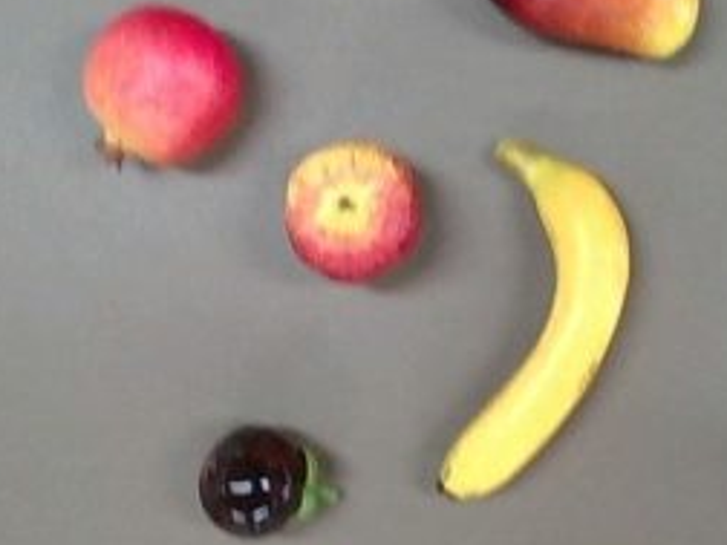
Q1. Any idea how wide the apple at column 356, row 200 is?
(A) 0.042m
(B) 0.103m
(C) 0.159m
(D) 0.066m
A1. (D)

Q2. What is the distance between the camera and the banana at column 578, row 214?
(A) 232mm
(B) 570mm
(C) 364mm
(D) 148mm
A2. (B)

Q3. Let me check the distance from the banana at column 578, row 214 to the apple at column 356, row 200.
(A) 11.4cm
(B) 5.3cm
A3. (A)

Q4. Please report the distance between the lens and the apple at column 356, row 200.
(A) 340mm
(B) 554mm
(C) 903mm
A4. (B)

